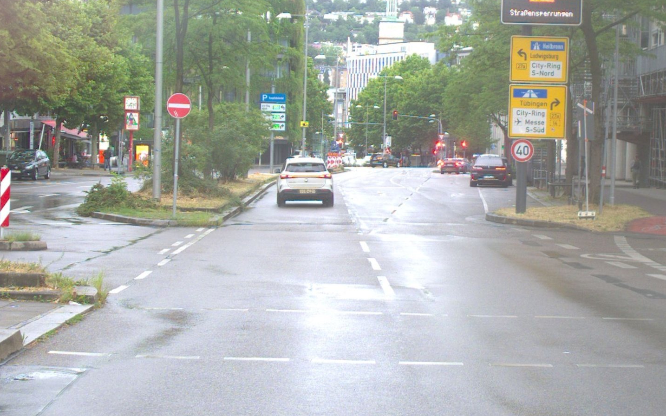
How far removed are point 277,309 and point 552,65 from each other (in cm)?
2604

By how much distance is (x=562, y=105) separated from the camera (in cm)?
4164

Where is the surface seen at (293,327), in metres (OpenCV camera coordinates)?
(-0.38, 1.13, 15.16)

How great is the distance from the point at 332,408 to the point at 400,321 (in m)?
5.66

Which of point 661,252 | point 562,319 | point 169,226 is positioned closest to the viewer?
point 562,319

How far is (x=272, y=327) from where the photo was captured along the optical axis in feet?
49.6

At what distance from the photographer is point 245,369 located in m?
12.1

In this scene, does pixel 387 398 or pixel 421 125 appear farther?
pixel 421 125

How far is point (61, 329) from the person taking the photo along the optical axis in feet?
46.0

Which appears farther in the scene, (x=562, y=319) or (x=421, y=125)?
(x=421, y=125)

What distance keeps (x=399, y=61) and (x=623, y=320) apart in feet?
85.1

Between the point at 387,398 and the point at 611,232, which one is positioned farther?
the point at 611,232

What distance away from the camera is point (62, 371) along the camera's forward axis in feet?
38.2

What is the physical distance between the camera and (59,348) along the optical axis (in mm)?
13027

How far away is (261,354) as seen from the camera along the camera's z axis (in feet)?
42.6

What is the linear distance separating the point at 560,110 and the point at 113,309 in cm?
2665

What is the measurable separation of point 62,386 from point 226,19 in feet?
152

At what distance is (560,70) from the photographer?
41.6m

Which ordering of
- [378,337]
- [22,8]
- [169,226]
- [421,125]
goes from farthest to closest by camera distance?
1. [22,8]
2. [421,125]
3. [169,226]
4. [378,337]

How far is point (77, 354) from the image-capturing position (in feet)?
40.8

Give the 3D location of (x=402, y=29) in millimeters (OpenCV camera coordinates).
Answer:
(1820, -4657, 41790)

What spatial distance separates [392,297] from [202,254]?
8.25 meters

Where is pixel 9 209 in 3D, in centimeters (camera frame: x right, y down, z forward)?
(-555, 3, 2735)
